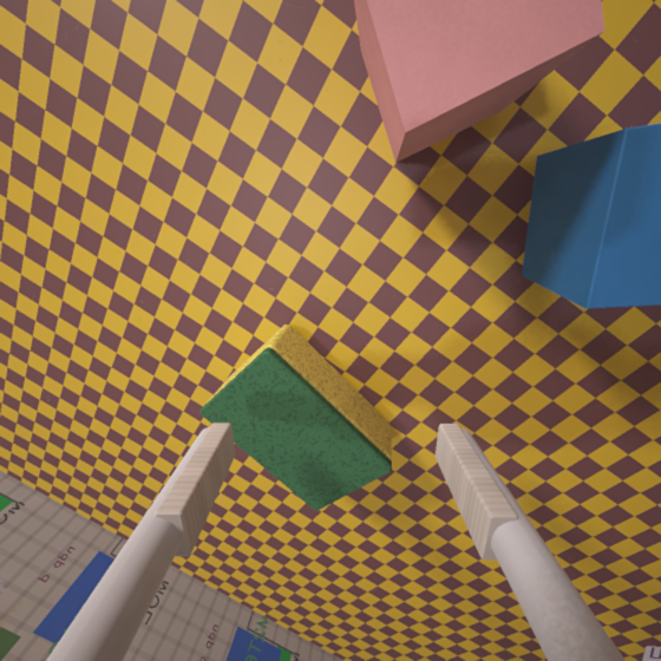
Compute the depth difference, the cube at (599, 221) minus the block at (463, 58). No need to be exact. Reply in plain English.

by 20 mm

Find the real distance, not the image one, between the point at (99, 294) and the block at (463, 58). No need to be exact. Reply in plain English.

Close to 211 mm.

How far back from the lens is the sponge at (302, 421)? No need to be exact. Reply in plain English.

Estimated at 149 mm.

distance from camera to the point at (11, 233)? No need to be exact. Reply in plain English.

I'd say 176 mm.

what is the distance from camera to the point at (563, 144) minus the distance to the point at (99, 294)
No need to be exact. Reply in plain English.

Depth difference is -64 mm.

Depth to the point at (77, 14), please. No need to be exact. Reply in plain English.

Roughly 128 mm from the viewpoint.

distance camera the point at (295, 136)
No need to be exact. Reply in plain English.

That's 133 mm.

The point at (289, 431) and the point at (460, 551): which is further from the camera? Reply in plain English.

The point at (460, 551) is deeper.

